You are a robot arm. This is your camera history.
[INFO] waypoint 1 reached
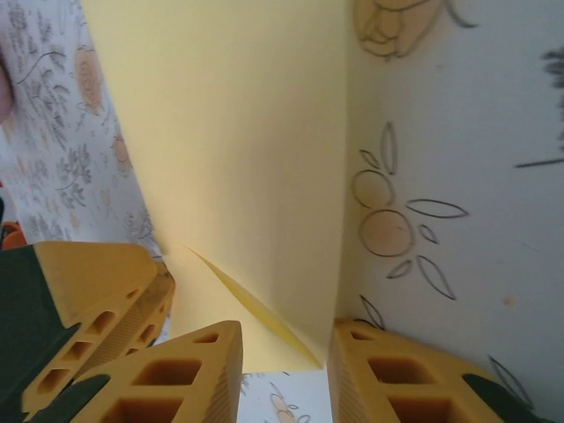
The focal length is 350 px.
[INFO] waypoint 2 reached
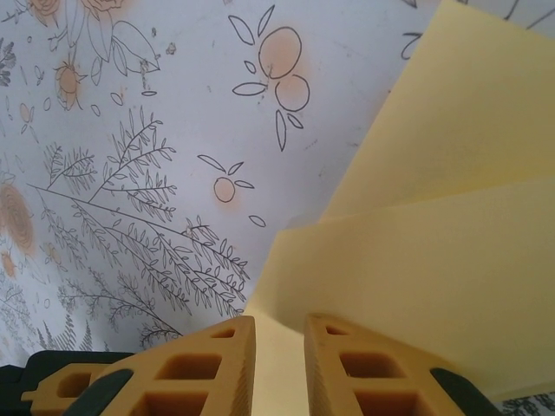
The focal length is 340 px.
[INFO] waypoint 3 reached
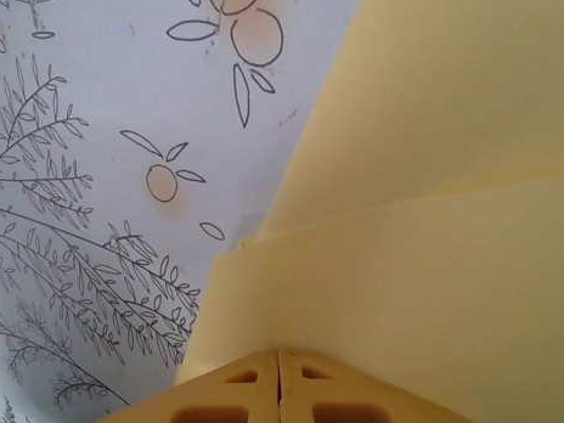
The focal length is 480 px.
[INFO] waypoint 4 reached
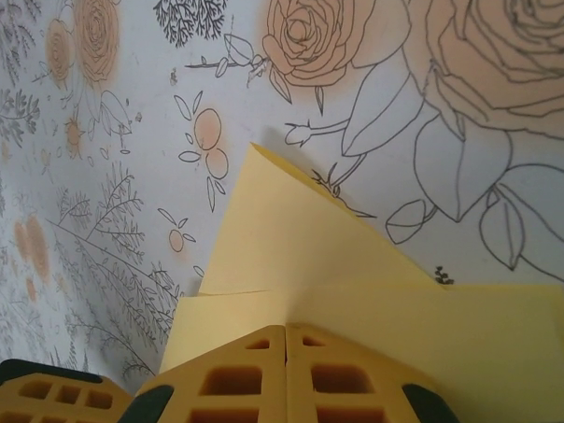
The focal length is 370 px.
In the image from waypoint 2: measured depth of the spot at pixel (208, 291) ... 12.2cm
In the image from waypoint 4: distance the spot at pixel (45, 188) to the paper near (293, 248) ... 19.3cm
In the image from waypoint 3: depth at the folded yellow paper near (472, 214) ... 6.3cm
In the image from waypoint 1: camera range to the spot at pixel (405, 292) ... 7.6cm
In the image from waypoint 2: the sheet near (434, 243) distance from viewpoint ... 7.0cm
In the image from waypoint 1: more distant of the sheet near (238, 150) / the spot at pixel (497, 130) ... The sheet near (238, 150)
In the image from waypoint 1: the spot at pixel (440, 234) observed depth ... 6.7cm
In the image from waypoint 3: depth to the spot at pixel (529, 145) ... 5.7cm
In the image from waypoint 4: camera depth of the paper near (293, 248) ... 8.6cm
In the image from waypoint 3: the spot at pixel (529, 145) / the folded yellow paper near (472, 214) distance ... 1.1cm
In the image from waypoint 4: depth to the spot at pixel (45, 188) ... 21.6cm
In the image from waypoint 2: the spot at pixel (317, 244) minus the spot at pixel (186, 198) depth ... -2.8cm
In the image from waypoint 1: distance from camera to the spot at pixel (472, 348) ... 6.9cm
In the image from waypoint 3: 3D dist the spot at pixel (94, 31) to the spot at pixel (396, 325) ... 7.9cm
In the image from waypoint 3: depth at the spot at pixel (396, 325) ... 7.3cm
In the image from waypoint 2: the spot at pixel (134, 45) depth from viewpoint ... 11.2cm
